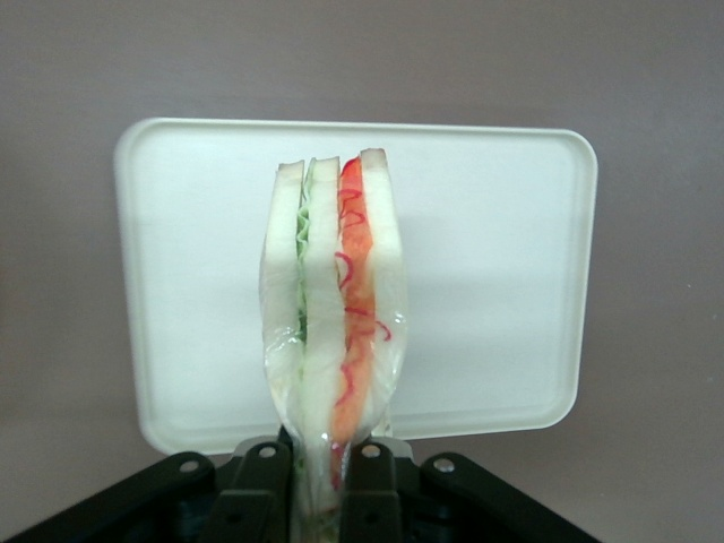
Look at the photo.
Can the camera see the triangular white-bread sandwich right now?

yep

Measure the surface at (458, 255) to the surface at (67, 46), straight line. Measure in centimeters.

32.8 cm

